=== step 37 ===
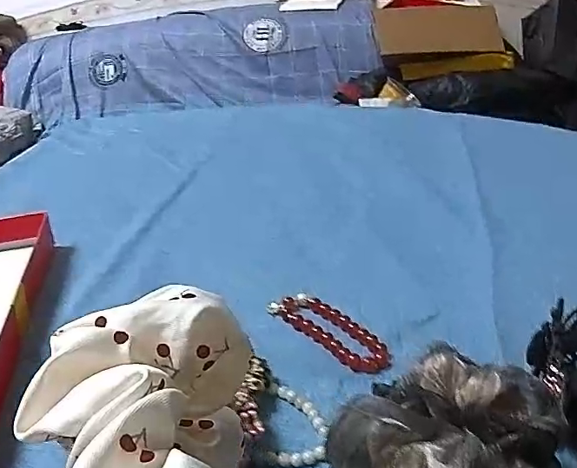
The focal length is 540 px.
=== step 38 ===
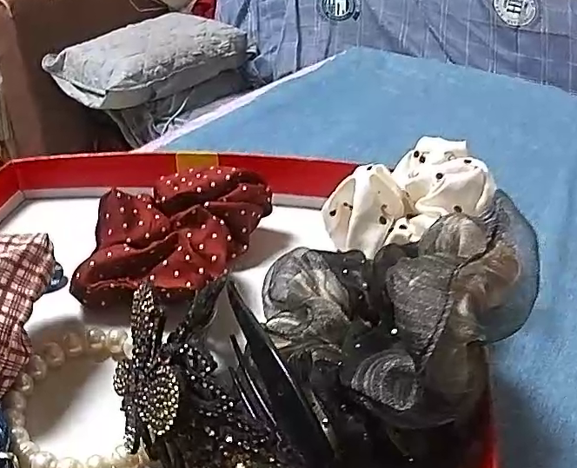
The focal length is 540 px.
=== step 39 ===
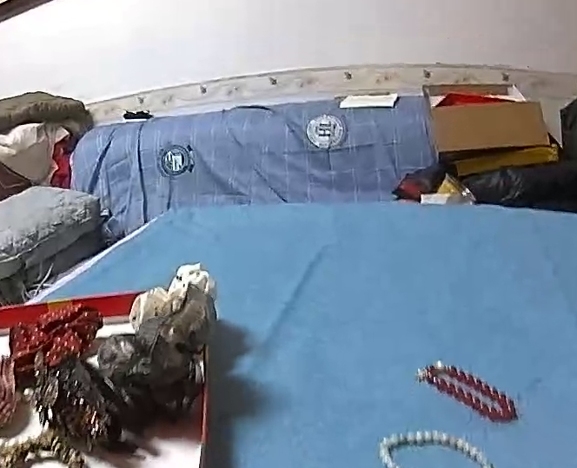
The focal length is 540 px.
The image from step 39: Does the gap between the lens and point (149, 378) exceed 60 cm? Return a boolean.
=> False
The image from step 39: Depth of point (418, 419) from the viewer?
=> 32.7 cm
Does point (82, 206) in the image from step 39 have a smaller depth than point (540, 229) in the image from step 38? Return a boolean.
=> False
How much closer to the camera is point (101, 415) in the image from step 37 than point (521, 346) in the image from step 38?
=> 11.2 cm
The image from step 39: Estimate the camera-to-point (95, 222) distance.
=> 200.7 cm
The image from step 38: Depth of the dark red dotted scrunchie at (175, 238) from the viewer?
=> 21.2 cm
